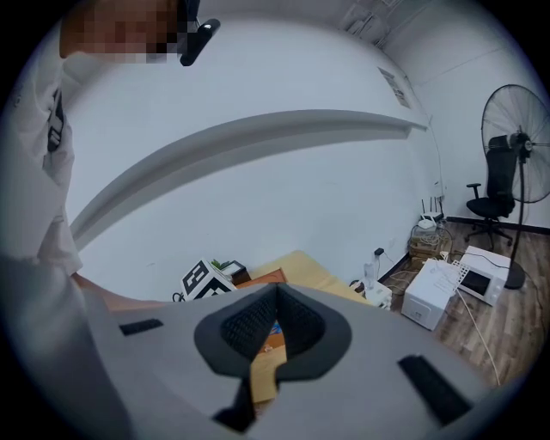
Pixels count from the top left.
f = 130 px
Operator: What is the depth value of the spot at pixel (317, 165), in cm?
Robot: 77.9
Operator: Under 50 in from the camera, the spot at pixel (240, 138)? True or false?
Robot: true
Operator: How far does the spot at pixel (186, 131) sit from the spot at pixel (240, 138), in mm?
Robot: 296
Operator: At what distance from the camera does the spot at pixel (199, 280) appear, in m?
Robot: 0.176
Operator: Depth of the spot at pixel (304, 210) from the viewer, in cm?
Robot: 78.9
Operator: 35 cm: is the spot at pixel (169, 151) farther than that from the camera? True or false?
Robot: true
